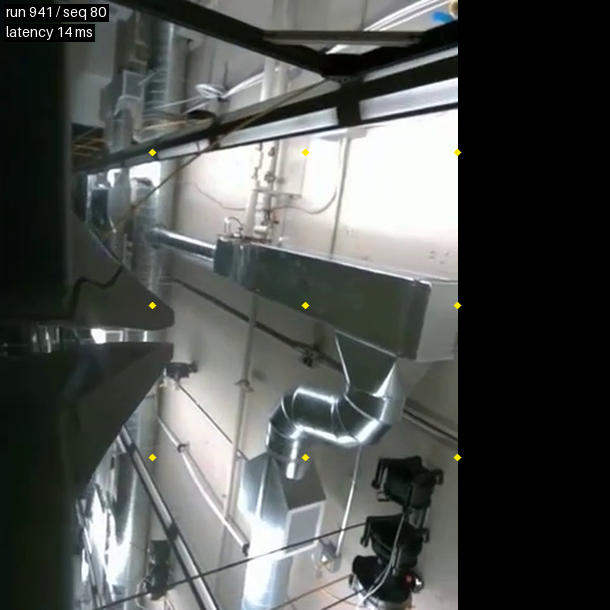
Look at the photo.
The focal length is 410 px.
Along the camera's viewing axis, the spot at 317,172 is 7.2 feet out.
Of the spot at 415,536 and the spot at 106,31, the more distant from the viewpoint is the spot at 106,31.
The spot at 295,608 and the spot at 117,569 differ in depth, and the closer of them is the spot at 295,608.
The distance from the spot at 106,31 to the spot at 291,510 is 14.2 feet.
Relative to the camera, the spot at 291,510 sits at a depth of 6.8 feet.
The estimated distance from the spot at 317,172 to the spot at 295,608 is 7.8 feet.
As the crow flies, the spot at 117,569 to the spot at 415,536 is 11.0 feet.
